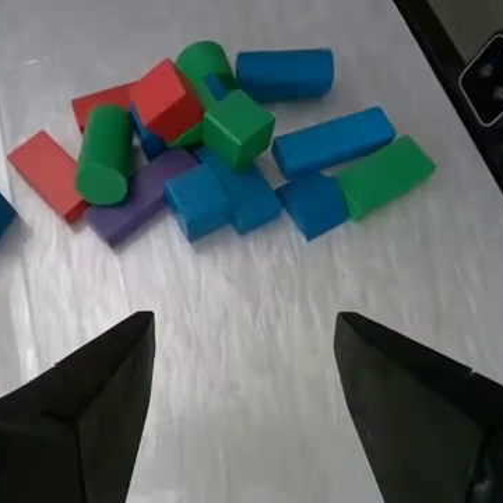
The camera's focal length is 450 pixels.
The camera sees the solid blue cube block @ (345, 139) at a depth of 11.2 in.
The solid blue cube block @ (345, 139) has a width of 1.1 in.
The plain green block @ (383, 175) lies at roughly 10.8 in from the camera.
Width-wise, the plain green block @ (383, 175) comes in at 1.2 in.
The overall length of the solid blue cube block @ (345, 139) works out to 3.1 in.
